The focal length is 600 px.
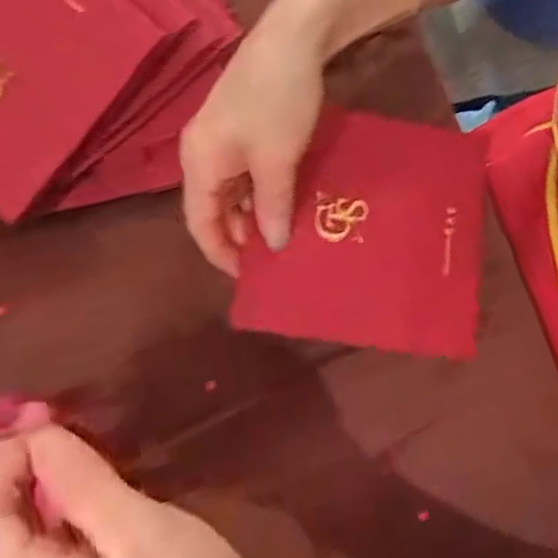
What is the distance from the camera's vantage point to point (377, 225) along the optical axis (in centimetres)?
34.1

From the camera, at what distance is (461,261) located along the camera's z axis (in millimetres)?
341

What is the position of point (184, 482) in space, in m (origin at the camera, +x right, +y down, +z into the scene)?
(-0.050, 0.112, 0.352)

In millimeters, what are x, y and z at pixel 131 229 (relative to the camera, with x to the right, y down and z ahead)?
(-89, -32, 388)

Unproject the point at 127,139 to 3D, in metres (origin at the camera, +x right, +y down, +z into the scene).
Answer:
(-0.087, -0.084, 0.366)

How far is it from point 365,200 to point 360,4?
0.107 m

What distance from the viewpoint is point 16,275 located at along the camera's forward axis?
390 mm

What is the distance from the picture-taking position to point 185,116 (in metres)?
0.366

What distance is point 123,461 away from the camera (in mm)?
351

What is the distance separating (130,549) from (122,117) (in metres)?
0.238

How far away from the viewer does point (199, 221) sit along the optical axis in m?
0.306

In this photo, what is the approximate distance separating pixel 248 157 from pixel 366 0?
100 mm

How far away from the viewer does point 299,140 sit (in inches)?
11.44

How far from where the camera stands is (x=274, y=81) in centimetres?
27.9

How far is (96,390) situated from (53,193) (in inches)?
4.58

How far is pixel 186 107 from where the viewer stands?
0.364 m
